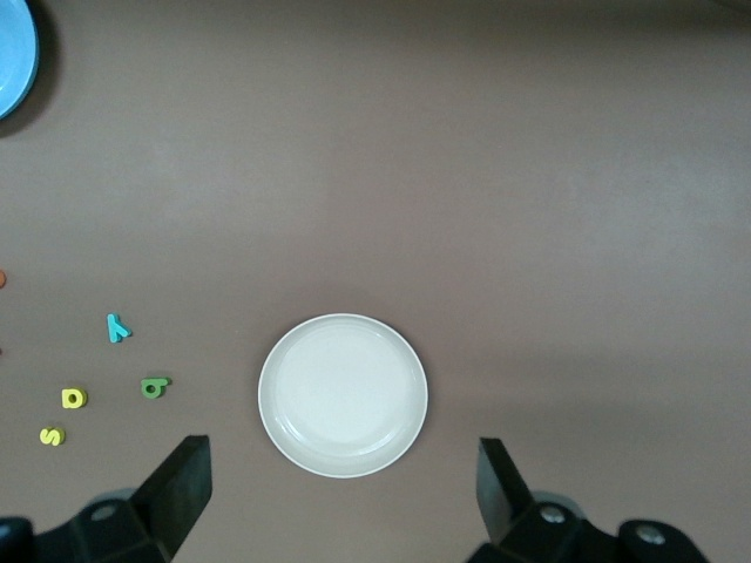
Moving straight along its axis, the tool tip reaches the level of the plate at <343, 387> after 37.6 centimetres.
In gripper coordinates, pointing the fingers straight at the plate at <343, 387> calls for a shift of 2.8 centimetres left and 11.1 centimetres down.
